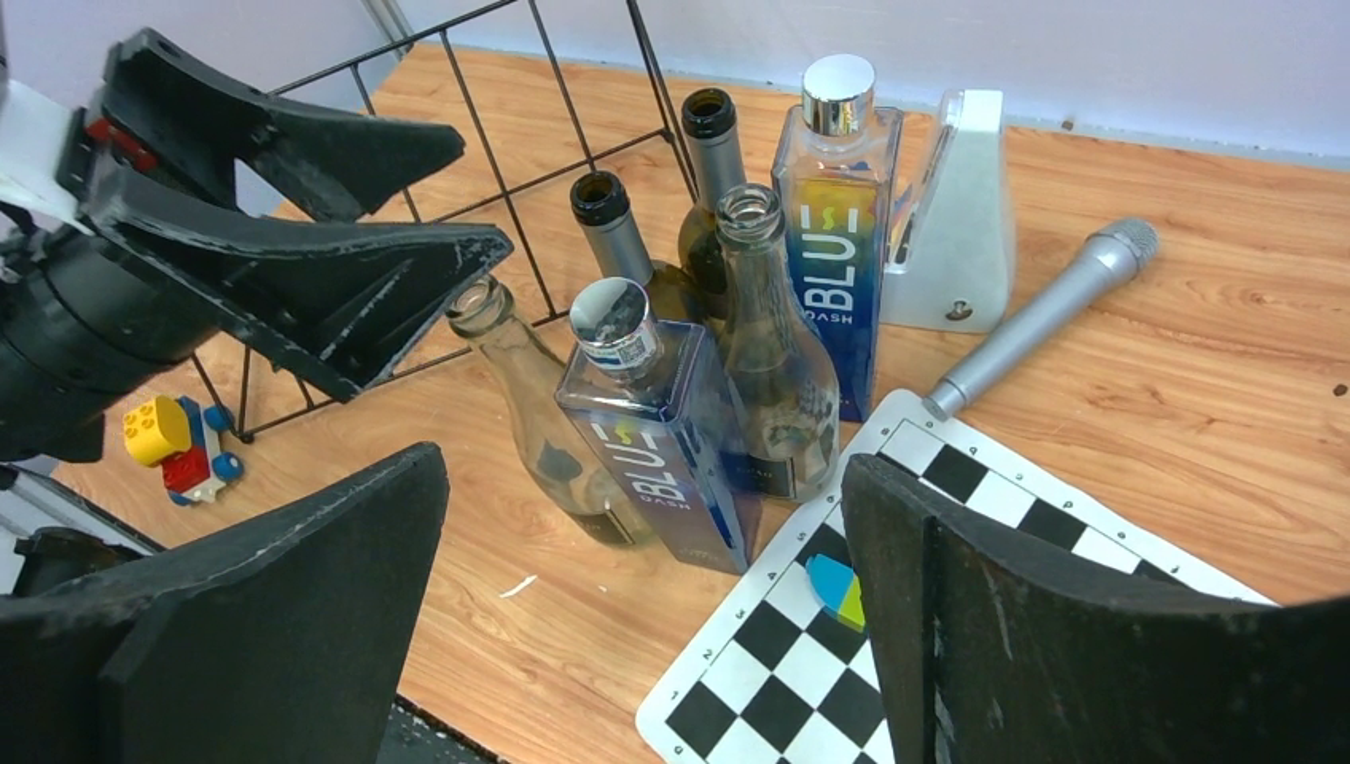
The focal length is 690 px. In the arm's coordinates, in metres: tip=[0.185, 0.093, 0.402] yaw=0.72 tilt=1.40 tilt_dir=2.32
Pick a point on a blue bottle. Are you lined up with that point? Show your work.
Blue bottle: pixel (653, 409)
Spot straight below the gripper: (768, 674)
Gap right in the image ~ -0.024 m
Gap up in the image ~ 0.076 m
Image right, in the arm's axes = (cos(yaw), sin(yaw)) = (cos(0.72), sin(0.72)) = (0.752, 0.659)
Image up, in the arm's axes = (-sin(yaw), cos(yaw)) = (-0.659, 0.752)
Move = gap right * image right + gap up * image up = -0.024 * (0.752, 0.659) + 0.076 * (-0.659, 0.752) = (-0.068, 0.041) m
Target = tip + move = (0.185, 0.093) + (-0.068, 0.041) = (0.117, 0.134) m
Distance to move = sqrt((-0.068)**2 + 0.041**2) = 0.079 m
Lined up (within 0.02 m)? 0.079 >= 0.02, so no
